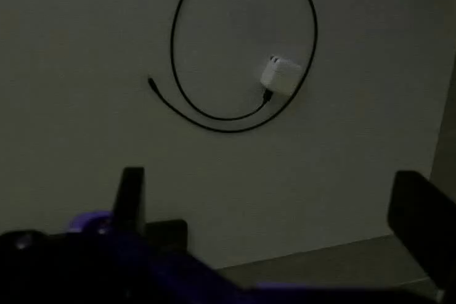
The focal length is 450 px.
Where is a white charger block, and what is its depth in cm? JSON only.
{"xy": [281, 74], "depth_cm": 63.4}
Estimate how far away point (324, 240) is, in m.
0.81
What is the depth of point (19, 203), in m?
0.63
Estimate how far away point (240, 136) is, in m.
0.68
